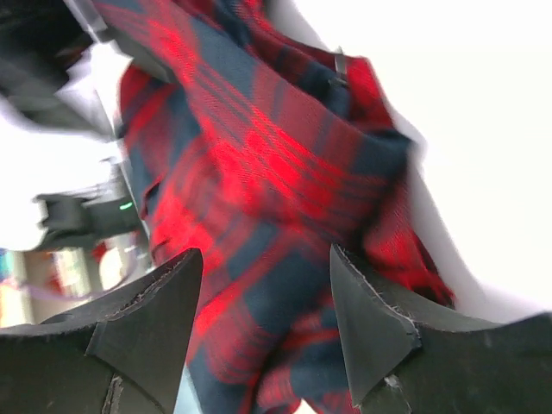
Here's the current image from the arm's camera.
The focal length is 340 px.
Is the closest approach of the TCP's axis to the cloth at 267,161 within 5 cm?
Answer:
Yep
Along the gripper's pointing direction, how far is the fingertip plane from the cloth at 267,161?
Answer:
Approx. 0.031 m
